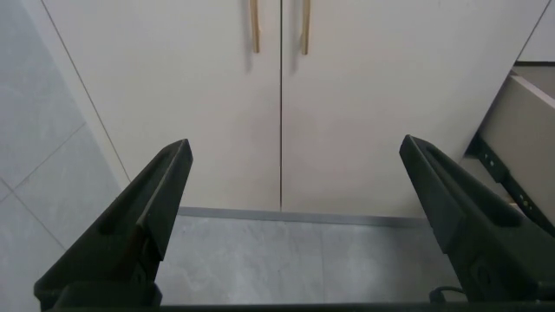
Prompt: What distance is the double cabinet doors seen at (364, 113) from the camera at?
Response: ~54.4 cm

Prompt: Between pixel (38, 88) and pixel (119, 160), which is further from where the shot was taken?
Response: pixel (119, 160)

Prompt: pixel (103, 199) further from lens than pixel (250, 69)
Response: yes

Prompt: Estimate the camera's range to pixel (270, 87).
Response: ~52.3 cm

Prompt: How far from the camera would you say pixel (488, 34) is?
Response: ~43.3 cm

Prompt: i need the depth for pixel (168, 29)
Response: ~46.6 cm

